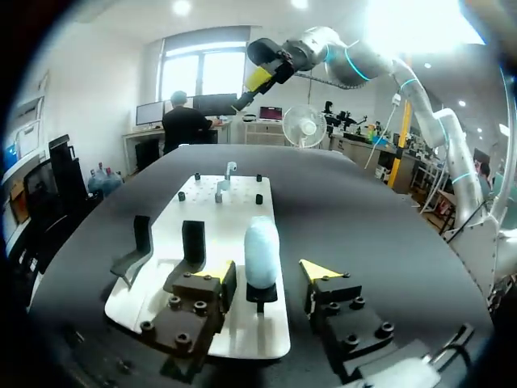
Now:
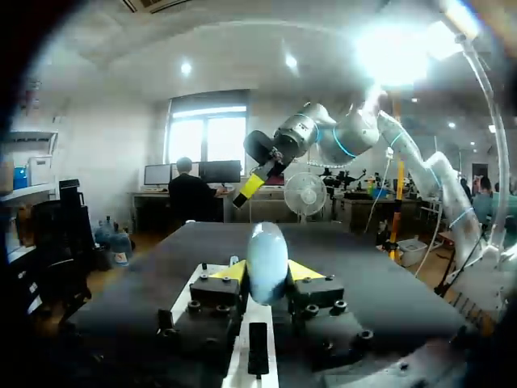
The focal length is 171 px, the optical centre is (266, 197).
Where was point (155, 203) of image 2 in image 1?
[148, 141]
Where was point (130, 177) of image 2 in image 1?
[121, 120]
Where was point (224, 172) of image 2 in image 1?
[220, 105]
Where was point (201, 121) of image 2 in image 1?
[196, 57]
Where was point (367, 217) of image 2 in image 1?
[366, 157]
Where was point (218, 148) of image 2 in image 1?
[214, 84]
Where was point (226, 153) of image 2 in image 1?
[222, 87]
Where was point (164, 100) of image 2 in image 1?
[156, 40]
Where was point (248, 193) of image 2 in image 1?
[251, 87]
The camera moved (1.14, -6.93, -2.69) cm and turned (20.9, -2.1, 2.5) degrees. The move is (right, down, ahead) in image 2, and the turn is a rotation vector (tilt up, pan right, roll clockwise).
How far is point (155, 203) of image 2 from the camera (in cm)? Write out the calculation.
Match in image 1: (148, 141)
Lens distortion: too large to triangulate
Depth: about 259.7 cm
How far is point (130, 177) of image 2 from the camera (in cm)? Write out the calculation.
Match in image 1: (121, 120)
Lens distortion: too large to triangulate
Depth: about 213.3 cm
